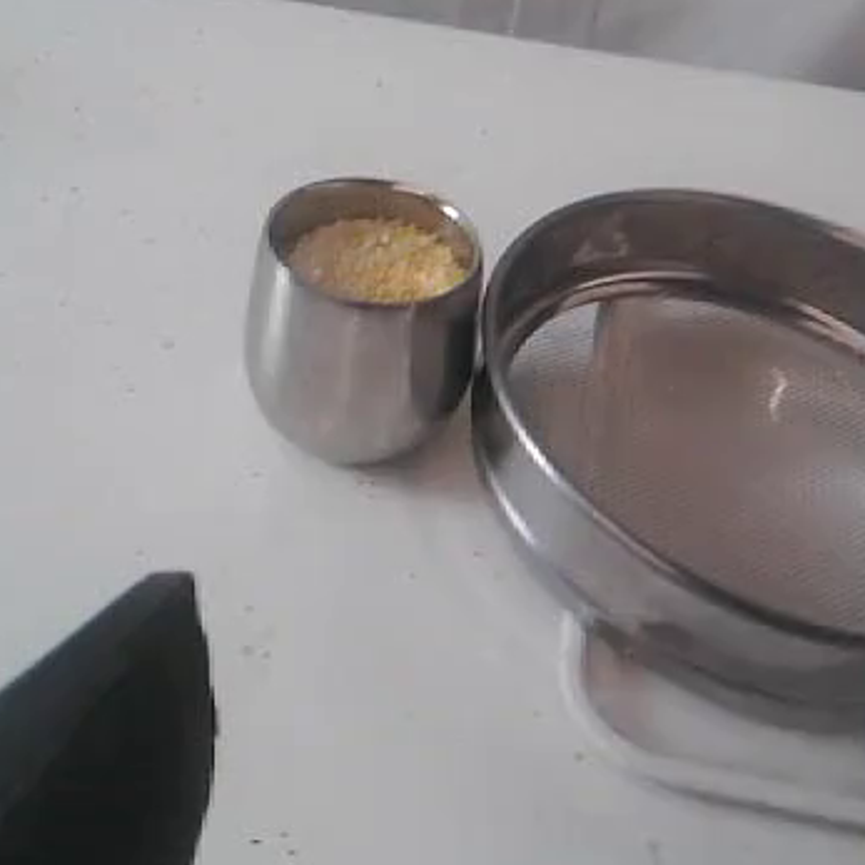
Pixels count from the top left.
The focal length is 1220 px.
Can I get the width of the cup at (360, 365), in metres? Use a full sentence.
A gripper closing on the cup at (360, 365) needs an opening of about 0.070 m.
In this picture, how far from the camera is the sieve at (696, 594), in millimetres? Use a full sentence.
In this image, the depth of the sieve at (696, 594) is roughly 326 mm.
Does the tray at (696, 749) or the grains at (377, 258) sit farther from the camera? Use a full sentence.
Of the tray at (696, 749) and the grains at (377, 258), the one with the larger depth is the grains.
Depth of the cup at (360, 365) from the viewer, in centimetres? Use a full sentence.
In camera coordinates, the cup at (360, 365) has a depth of 37.2 cm.
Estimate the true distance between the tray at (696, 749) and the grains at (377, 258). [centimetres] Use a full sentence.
The straight-line distance between the tray at (696, 749) and the grains at (377, 258) is 18.1 cm.
